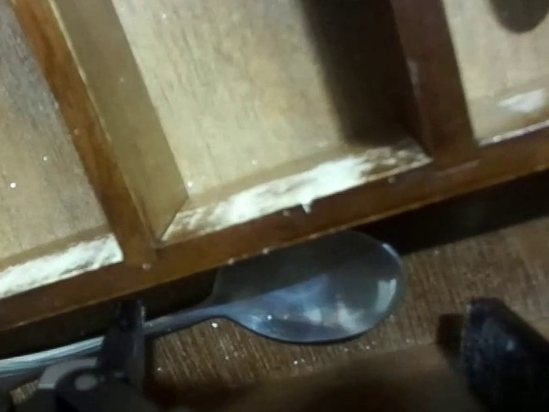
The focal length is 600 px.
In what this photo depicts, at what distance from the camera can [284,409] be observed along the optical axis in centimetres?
17.6

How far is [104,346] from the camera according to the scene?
4.95 inches

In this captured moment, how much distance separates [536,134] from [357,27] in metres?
0.057

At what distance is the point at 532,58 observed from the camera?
0.521 feet

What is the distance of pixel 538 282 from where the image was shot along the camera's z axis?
0.180m

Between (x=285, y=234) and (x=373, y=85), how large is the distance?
0.183 feet

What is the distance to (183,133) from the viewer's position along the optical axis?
0.170 m

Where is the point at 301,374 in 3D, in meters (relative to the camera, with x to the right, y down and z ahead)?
(0.008, 0.054, 0.191)

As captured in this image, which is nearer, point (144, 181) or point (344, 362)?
point (144, 181)

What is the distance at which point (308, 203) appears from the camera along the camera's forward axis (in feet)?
0.406

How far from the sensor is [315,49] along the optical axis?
16.0 cm

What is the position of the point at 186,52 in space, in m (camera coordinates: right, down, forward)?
(-0.024, -0.041, 0.163)

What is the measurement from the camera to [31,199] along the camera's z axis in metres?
0.175

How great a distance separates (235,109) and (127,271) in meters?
0.058

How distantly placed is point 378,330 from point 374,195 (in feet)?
0.252

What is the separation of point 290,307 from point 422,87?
74 millimetres

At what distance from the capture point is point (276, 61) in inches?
6.36

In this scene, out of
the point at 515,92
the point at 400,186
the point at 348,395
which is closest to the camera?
the point at 400,186

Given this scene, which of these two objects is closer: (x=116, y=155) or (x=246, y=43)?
(x=116, y=155)

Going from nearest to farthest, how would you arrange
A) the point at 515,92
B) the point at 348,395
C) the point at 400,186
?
1. the point at 400,186
2. the point at 515,92
3. the point at 348,395

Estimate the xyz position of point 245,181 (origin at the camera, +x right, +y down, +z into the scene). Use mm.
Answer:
(-8, -7, 164)

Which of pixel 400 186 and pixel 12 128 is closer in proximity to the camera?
pixel 400 186

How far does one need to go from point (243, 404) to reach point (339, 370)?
0.104 ft
